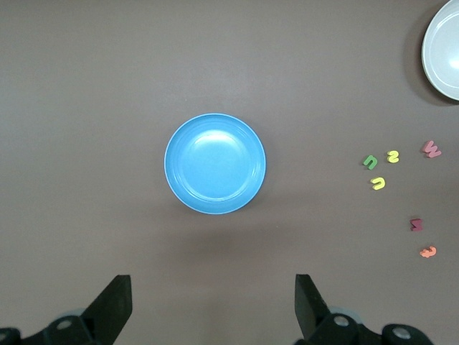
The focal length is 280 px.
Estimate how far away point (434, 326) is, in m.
0.620
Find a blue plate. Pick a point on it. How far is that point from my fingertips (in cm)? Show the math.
Where the fingertips would meet: pixel (214, 280), depth ≈ 16.4 cm
Blue plate: pixel (214, 158), depth ≈ 55.6 cm
Forward = object depth - fingertip depth = 55.6 - 16.4 = 39.2 cm
Right of the fingertips ≈ -2.5 cm
Down from the fingertips ≈ -9.6 cm
Straight-line distance = sqrt(forward^2 + right^2 + down^2) = sqrt(39.2^2 + (-2.5)^2 + (-9.6)^2) = 40.4 cm
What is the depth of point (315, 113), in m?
0.551
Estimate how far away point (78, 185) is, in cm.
56.6
